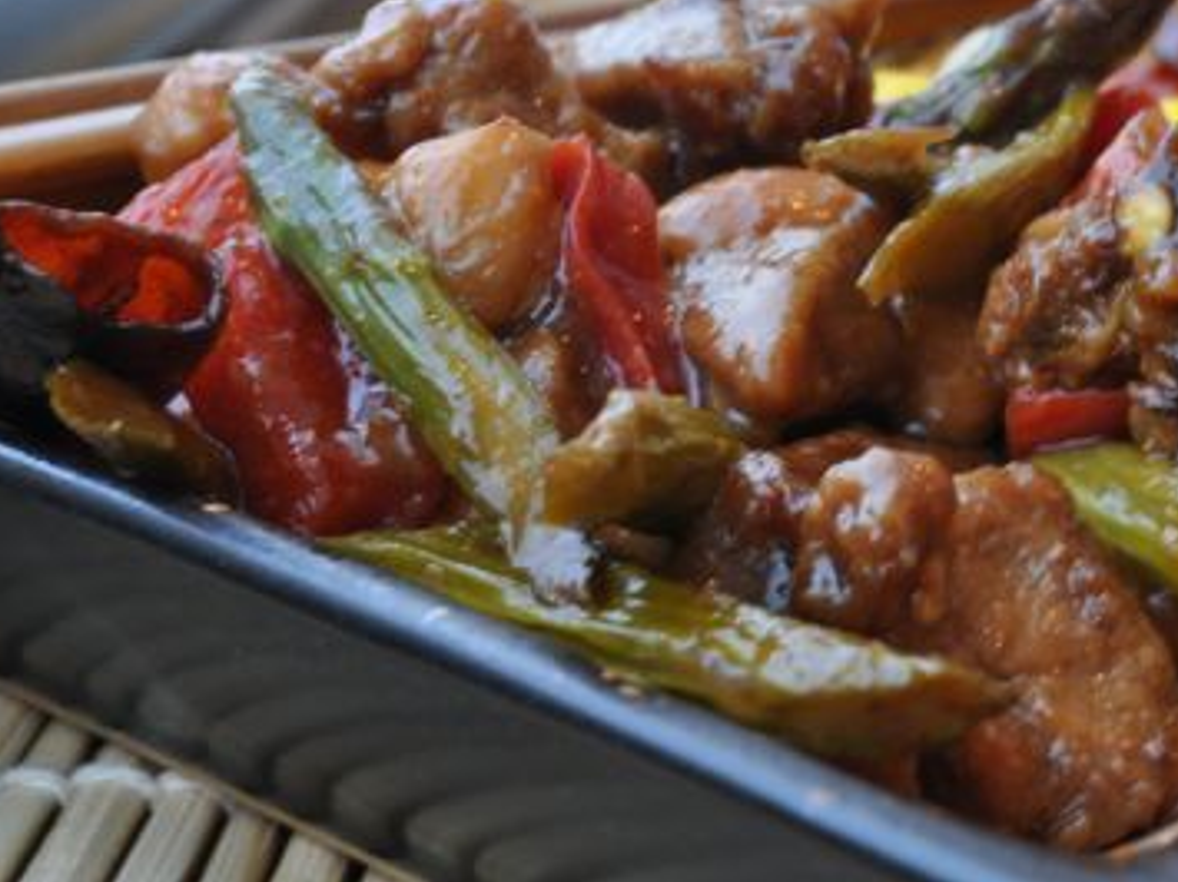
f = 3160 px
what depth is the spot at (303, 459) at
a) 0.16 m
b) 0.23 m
b
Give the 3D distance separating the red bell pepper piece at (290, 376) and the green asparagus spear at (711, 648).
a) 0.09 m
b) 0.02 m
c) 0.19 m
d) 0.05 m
d
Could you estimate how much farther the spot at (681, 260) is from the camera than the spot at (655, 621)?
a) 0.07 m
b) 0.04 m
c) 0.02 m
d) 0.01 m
b
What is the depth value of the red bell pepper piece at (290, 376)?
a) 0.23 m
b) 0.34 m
a
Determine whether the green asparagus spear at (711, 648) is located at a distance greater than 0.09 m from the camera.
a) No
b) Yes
b
